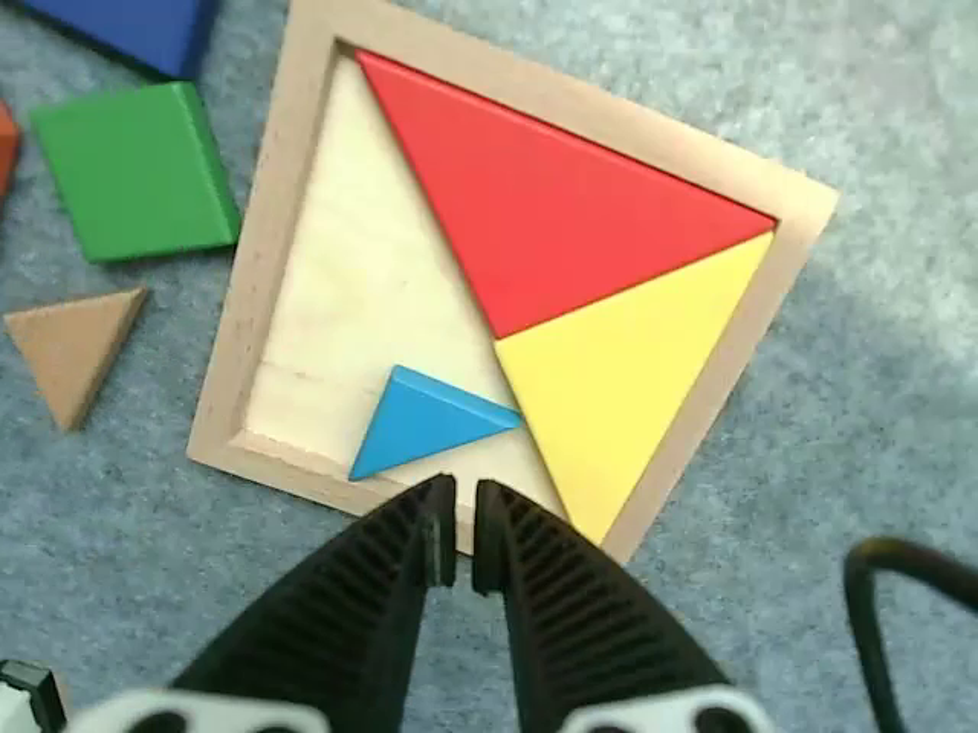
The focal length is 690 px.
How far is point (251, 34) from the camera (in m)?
0.15
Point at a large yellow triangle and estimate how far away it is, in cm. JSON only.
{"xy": [627, 382], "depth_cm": 16.8}
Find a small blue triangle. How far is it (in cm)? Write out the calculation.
Pixel: (419, 426)
Endpoints: (410, 370), (437, 452)
Apparent span = sqrt((437 - 410)**2 + (452 - 370)**2) = 86 px
Real span ~ 2.2 cm
Depth = focal length * real span / apparent span = 690 * 2.2 / 86 = 17.7 cm
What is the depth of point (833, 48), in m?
0.15
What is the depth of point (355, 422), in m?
0.18
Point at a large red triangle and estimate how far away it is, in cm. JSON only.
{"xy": [552, 216], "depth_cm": 15.3}
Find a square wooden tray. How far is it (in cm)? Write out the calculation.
Pixel: (259, 243)
Endpoints: (246, 216), (735, 381)
Apparent span = sqrt((735 - 246)**2 + (381 - 216)**2) = 516 px
Real span ~ 12.1 cm
Depth = focal length * real span / apparent span = 690 * 12.1 / 516 = 16.2 cm
